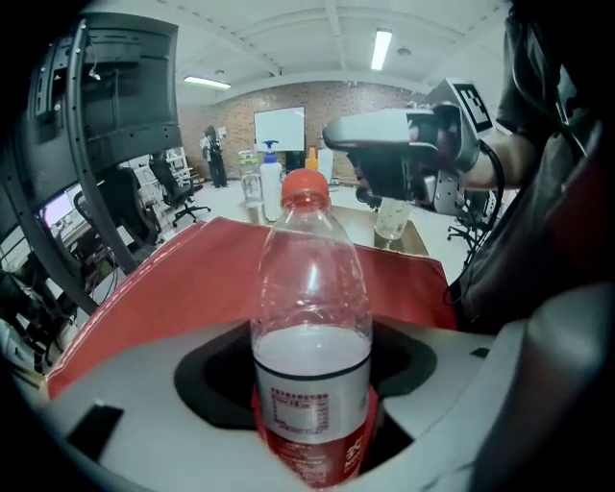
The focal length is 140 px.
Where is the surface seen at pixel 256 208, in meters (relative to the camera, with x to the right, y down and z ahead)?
(-0.173, -0.125, 0.478)

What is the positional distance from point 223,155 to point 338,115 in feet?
11.576

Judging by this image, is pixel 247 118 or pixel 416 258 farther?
pixel 247 118

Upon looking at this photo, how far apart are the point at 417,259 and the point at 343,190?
3386 millimetres

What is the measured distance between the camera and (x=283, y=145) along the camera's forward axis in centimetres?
292.6

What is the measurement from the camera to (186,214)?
2223 mm

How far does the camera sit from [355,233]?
0.355 meters

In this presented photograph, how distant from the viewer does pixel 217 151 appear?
313.4 cm

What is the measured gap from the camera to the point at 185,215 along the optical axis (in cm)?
219.3

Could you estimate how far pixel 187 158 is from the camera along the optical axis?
11.924 ft

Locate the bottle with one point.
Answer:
(311, 316)

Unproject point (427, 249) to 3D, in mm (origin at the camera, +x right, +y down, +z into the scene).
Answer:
(297, 12, 298)

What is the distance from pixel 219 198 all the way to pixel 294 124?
2.277 m

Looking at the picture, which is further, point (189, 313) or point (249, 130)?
point (249, 130)

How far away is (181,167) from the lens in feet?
8.240

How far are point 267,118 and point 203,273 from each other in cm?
385.0

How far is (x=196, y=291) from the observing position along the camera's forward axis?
20.4 cm

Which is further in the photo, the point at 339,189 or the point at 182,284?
the point at 339,189
